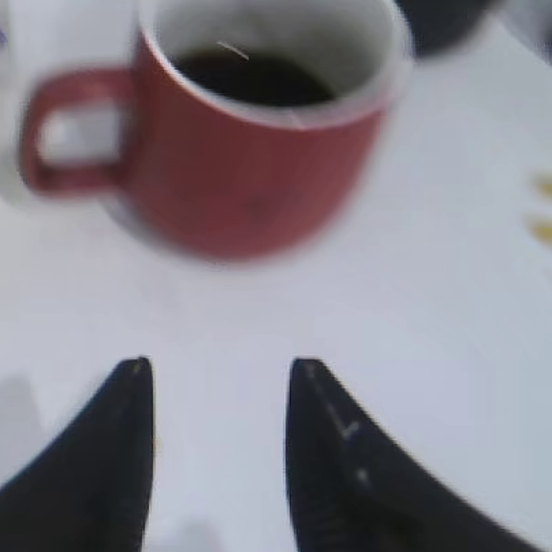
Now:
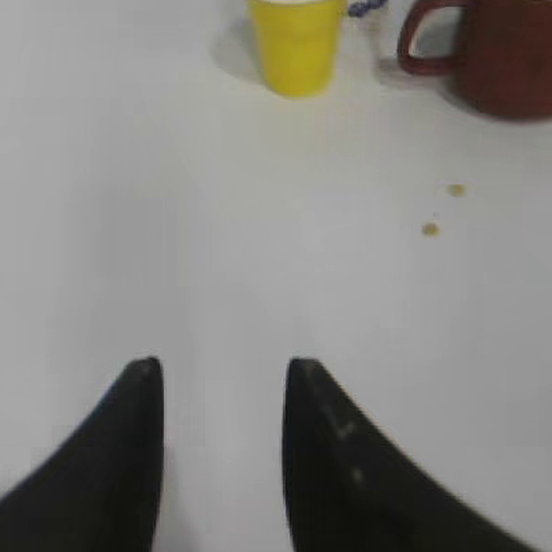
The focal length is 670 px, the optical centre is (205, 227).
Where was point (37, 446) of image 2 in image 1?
out of view
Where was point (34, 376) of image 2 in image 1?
out of view
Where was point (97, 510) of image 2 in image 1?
on the gripper
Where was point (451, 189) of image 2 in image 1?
hidden
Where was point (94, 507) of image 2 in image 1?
on the gripper
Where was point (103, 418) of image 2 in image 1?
on the gripper
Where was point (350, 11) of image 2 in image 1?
out of view
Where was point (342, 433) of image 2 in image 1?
on the gripper
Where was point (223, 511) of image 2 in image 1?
out of view
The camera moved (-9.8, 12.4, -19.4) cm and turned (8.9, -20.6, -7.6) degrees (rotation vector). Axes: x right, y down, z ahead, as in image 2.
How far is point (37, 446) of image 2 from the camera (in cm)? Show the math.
Same point in image 1: out of view, so can't triangulate
Depth ≈ 30.5 cm
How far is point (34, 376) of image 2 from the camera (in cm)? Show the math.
Same point in image 1: out of view, so can't triangulate
Depth ≈ 32.9 cm
